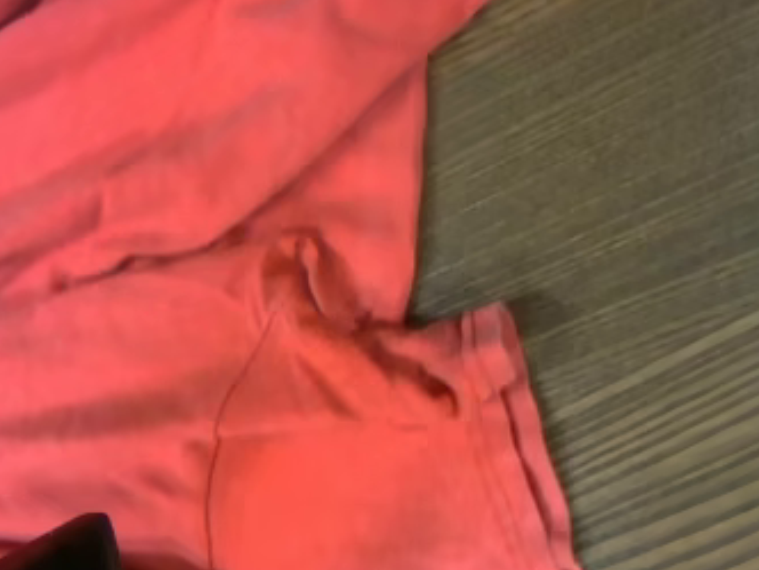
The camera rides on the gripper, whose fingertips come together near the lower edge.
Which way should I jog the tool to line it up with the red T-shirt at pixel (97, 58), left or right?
From what I can see, left.
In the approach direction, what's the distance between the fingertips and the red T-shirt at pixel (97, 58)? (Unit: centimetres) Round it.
Still 21 cm.
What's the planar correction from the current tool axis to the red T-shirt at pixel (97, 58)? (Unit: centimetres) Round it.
It's 15 cm left and 3 cm up.
